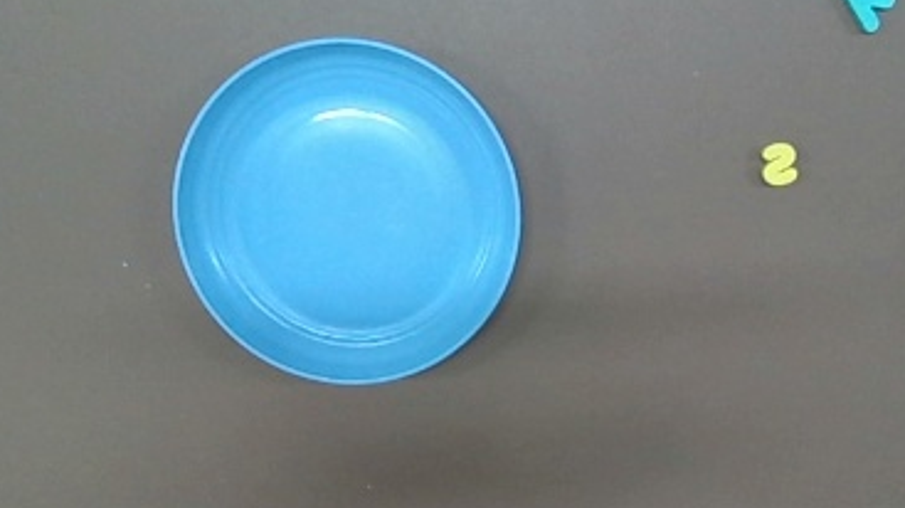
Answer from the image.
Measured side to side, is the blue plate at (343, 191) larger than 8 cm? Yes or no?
Yes

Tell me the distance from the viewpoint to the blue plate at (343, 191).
55.8 cm

